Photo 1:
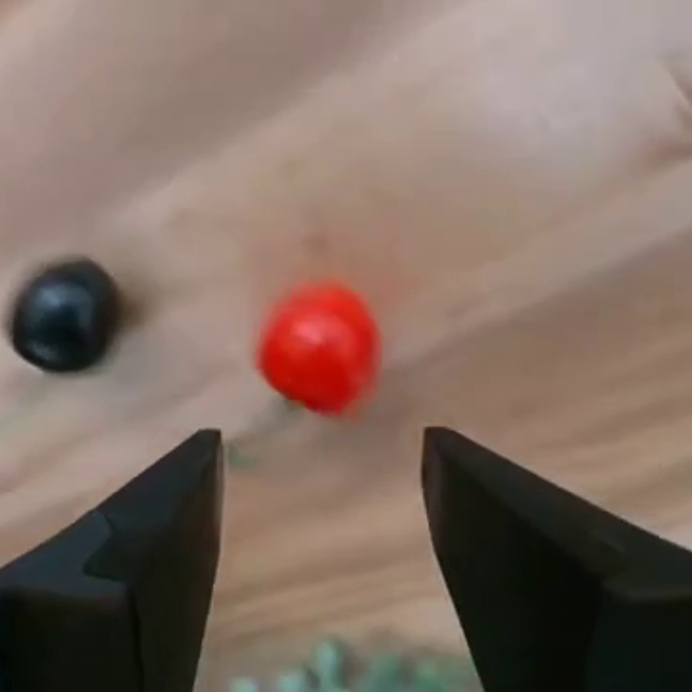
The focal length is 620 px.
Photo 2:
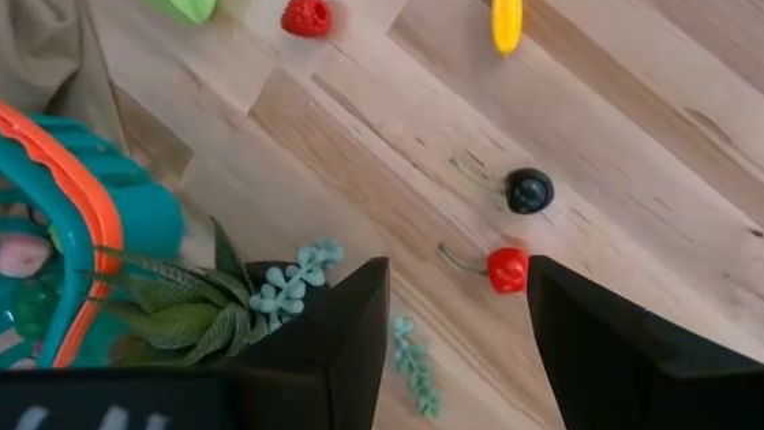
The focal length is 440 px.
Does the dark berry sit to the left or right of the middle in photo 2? right
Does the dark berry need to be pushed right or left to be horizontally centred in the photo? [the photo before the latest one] right
